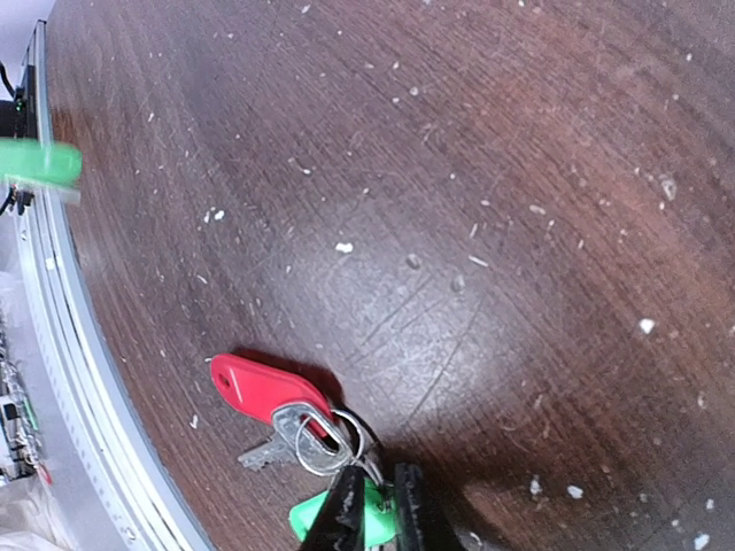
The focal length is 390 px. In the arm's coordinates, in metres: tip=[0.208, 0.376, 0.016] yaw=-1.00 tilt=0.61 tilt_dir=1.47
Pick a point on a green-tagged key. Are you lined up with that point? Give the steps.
Green-tagged key: at (379, 521)
Where the gripper would land if lowered straight down: (381, 478)
Offset right in the picture ≈ 0.001 m
Offset up in the picture ≈ -0.013 m
Picture right, in the arm's axes = (cos(yaw), sin(yaw)) = (cos(-1.00), sin(-1.00)) = (0.540, -0.841)
Picture up, in the arm's axes = (-sin(yaw), cos(yaw)) = (0.841, 0.540)
Move = offset right × picture right + offset up × picture up = 0.001 × (0.540, -0.841) + (-0.013) × (0.841, 0.540) = (-0.010, -0.008) m
Goal = tip + move = (0.208, 0.376) + (-0.010, -0.008) = (0.198, 0.368) m
Distance to move = √((-0.010)² + (-0.008)²) = 0.013 m
Lined up (within 0.02 m)? 0.013 < 0.02, so yes
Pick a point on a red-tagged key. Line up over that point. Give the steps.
Red-tagged key: at (256, 389)
Where the gripper would land if lowered straight down: (381, 478)
Offset right in the picture ≈ -0.041 m
Offset up in the picture ≈ 0.019 m
Picture right, in the arm's axes = (cos(yaw), sin(yaw)) = (cos(-1.00), sin(-1.00)) = (0.540, -0.841)
Picture up, in the arm's axes = (-sin(yaw), cos(yaw)) = (0.841, 0.540)
Move = offset right × picture right + offset up × picture up = -0.041 × (0.540, -0.841) + 0.019 × (0.841, 0.540) = (-0.006, 0.045) m
Goal = tip + move = (0.208, 0.376) + (-0.006, 0.045) = (0.202, 0.421) m
Distance to move = √((-0.006)² + 0.045²) = 0.045 m
Lined up to begin with (within 0.02 m)? 0.045 ≥ 0.02, so no
